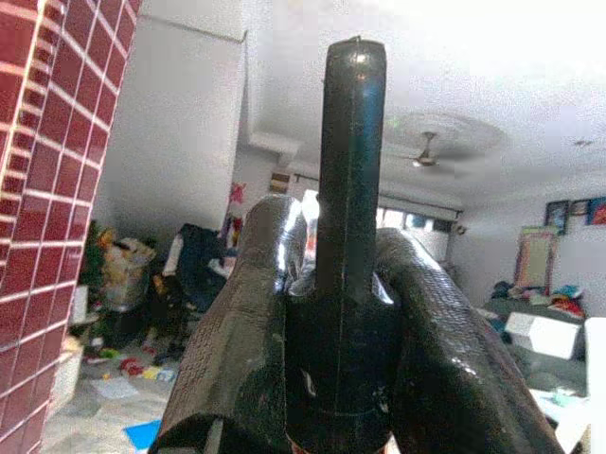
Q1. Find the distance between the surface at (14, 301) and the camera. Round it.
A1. 39 cm

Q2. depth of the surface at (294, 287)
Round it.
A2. 7 cm

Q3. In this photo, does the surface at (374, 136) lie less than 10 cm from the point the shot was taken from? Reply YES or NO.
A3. YES

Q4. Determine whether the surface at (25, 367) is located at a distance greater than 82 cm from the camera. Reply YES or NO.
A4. NO

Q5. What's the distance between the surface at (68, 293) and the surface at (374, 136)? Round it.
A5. 58 cm

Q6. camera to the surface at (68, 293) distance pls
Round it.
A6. 52 cm

